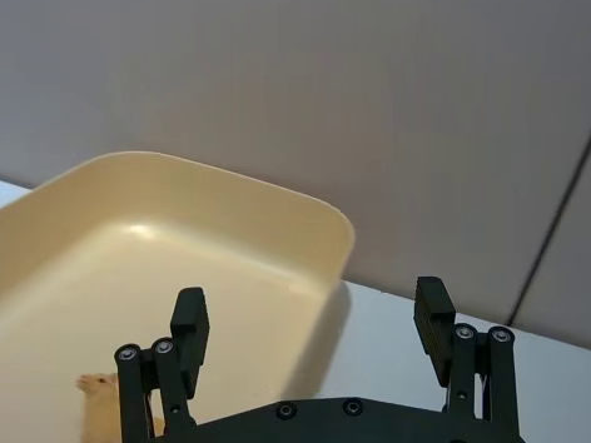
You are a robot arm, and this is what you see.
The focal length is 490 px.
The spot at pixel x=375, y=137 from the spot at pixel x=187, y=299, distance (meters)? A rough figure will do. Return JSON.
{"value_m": 0.27}
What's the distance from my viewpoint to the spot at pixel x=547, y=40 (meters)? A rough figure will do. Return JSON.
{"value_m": 0.33}
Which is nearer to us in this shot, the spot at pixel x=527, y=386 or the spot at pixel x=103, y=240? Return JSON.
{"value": "spot at pixel x=527, y=386"}
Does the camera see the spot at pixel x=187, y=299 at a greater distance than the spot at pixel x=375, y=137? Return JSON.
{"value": false}
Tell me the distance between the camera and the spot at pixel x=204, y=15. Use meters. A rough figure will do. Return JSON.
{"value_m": 0.39}
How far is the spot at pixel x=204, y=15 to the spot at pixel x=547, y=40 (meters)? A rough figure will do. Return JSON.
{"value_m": 0.26}
